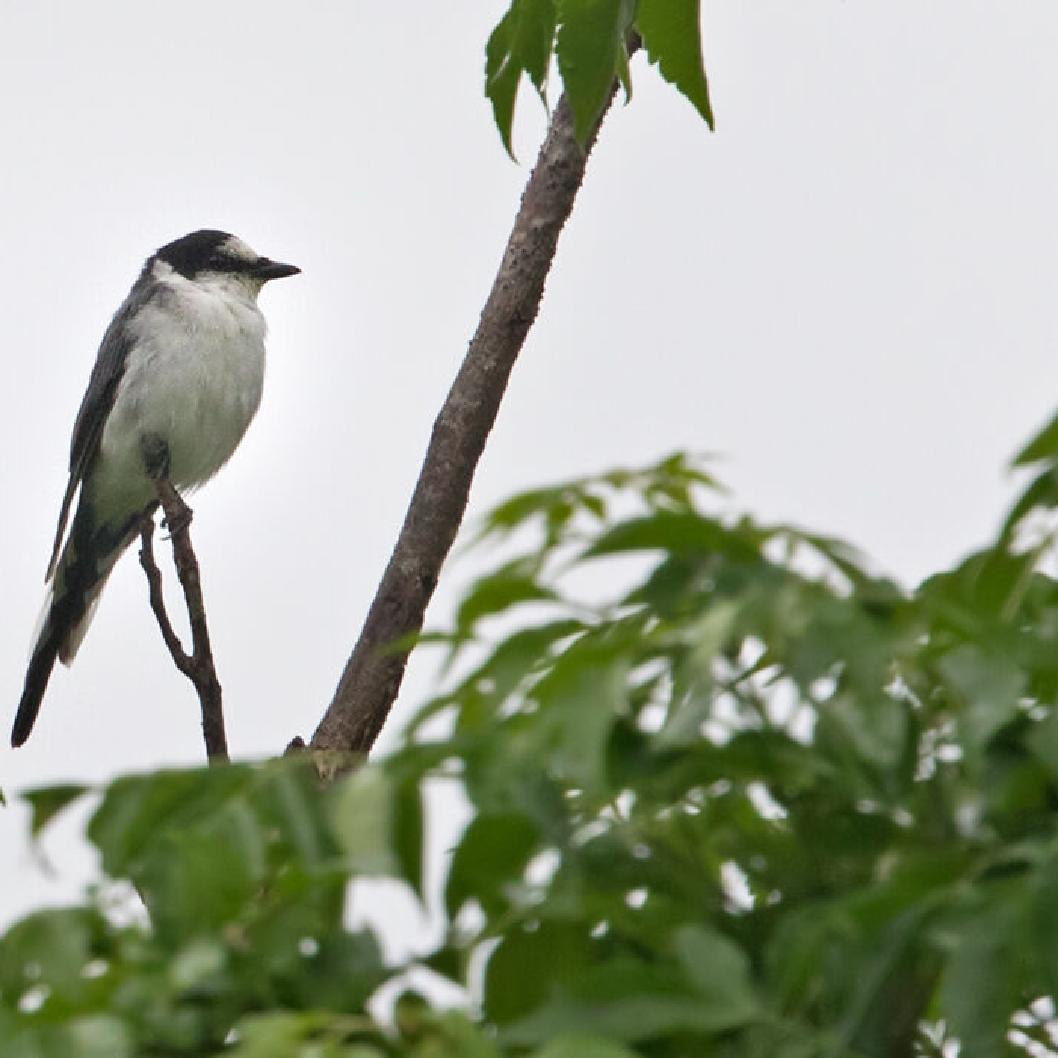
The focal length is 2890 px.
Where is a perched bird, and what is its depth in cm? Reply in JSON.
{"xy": [150, 420], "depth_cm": 90.4}
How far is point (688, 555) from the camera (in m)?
0.419
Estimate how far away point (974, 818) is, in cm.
41.3
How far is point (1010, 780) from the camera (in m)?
0.410
